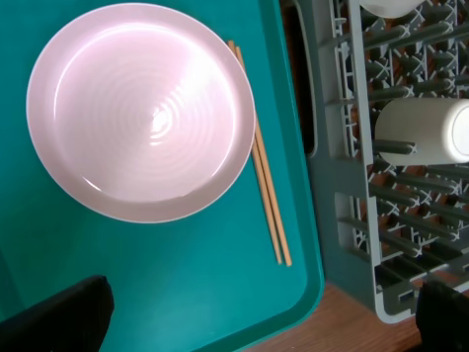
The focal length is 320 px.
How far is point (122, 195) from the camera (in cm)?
29.1
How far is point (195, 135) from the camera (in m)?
0.308
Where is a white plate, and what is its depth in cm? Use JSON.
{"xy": [140, 100], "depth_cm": 28.6}
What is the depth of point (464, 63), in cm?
40.1
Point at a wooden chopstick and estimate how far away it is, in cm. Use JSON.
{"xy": [261, 162], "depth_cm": 33.7}
